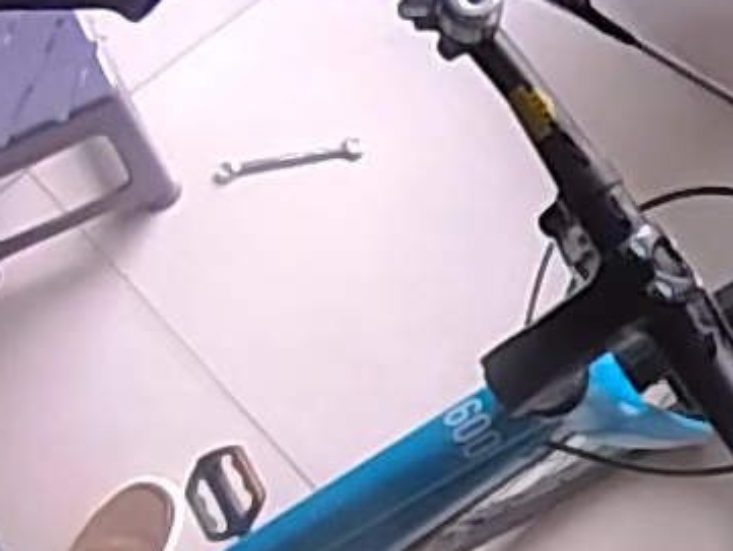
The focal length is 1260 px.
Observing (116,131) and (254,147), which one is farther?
(254,147)

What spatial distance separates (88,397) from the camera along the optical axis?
5.066 ft

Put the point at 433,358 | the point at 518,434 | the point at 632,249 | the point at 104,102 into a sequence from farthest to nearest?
the point at 433,358
the point at 104,102
the point at 518,434
the point at 632,249

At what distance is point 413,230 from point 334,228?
0.10 meters

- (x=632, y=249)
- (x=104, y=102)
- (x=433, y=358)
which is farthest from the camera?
(x=433, y=358)

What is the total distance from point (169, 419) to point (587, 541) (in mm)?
529

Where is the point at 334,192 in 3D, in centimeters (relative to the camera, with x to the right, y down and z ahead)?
(-4.1, -10.7, 163.7)

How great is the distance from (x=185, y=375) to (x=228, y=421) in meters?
0.08

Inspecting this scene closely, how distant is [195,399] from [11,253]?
28.4 cm

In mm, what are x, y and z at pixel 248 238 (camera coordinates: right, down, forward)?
(-149, -46, 1626)

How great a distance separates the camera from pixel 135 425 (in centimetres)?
153.2

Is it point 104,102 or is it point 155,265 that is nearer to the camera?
point 104,102

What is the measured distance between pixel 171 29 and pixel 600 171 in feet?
3.64

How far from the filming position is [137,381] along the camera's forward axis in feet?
5.11

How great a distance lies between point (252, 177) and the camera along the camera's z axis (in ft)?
5.38

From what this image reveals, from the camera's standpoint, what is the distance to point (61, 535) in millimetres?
1451

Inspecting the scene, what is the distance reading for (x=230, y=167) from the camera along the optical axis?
64.64 inches

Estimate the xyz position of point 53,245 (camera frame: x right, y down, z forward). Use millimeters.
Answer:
(-381, -36, 1582)

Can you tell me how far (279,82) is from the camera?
1.65 metres

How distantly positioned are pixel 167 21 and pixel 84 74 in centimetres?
25.2

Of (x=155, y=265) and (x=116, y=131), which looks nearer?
(x=116, y=131)

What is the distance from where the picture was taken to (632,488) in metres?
1.51

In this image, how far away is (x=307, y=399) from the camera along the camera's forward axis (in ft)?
5.08
